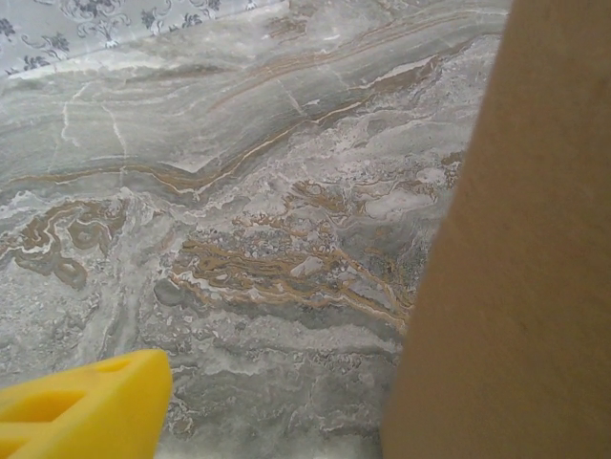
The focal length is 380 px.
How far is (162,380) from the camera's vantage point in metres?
0.09

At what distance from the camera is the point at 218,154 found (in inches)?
8.48

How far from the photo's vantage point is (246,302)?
6.86 inches

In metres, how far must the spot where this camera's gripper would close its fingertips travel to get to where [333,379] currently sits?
0.07

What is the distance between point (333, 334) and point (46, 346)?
0.407 ft

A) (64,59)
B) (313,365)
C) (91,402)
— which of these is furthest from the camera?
(64,59)

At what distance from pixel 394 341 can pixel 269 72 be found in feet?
0.62

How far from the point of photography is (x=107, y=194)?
197 millimetres

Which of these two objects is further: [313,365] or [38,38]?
[38,38]

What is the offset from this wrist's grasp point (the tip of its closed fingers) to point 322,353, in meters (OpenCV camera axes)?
(0.004, 0.019, 0.073)

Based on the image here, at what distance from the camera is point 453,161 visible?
8.89 inches

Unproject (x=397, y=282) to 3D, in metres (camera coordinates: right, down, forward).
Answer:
(0.043, 0.026, 0.185)

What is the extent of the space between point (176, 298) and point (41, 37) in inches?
8.49

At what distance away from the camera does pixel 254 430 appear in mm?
149

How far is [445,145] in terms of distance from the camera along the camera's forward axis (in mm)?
231

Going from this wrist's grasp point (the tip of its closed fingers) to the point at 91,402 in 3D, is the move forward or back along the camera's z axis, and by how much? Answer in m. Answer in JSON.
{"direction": "back", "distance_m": 0.028}

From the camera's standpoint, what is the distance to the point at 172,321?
16.7 cm

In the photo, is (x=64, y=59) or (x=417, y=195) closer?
(x=417, y=195)

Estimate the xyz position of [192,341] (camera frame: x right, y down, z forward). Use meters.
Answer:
(-0.052, 0.049, 0.164)

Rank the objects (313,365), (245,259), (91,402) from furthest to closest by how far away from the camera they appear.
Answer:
(245,259) → (313,365) → (91,402)

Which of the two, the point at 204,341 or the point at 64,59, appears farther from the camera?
the point at 64,59

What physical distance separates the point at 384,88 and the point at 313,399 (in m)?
0.20

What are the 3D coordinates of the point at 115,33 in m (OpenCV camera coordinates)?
(-0.142, -0.143, 0.270)

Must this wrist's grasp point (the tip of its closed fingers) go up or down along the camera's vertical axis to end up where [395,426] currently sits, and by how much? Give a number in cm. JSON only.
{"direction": "down", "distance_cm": 3.2}

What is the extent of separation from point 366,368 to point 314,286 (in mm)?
44

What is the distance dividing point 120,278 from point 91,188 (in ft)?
0.19

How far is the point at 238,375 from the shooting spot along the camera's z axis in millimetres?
159
